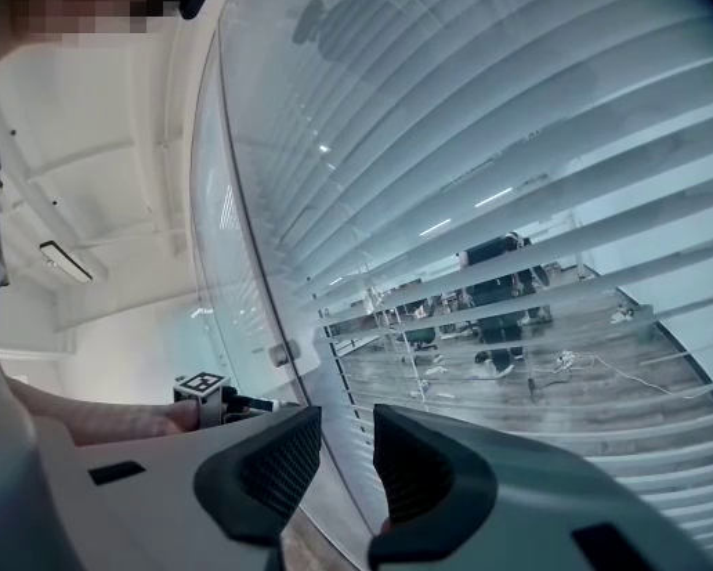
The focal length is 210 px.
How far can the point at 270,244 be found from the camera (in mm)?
296

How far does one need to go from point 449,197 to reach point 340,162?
0.357 feet

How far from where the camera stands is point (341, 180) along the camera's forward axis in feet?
0.597

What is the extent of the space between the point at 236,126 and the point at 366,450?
0.589 metres

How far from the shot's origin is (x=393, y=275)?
0.547 ft

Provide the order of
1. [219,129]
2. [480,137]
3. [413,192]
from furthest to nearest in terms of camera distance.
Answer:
[219,129]
[413,192]
[480,137]

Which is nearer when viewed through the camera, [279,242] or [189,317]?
[279,242]

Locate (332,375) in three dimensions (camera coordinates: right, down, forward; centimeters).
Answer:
(-3.3, 12.4, 27.0)

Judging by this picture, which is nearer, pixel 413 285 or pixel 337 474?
pixel 413 285

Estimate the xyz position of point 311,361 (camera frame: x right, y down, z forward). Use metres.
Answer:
(-0.062, 0.105, 0.273)

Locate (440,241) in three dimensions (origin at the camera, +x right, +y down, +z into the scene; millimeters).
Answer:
(54, -29, 131)

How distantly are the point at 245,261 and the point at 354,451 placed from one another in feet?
1.170

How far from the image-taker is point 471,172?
4.16 inches

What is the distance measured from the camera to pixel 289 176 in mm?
242

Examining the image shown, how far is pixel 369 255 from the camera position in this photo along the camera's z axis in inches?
7.00

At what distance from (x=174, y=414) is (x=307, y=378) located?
19.2cm

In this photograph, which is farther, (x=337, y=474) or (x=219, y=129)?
(x=219, y=129)

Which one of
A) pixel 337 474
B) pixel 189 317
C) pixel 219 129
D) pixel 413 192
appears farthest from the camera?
pixel 189 317

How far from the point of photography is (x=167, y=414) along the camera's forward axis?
182mm

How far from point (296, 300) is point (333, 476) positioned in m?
0.309

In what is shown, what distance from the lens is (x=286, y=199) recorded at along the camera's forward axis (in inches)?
10.05

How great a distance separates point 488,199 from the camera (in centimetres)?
10.3

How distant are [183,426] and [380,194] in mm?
350
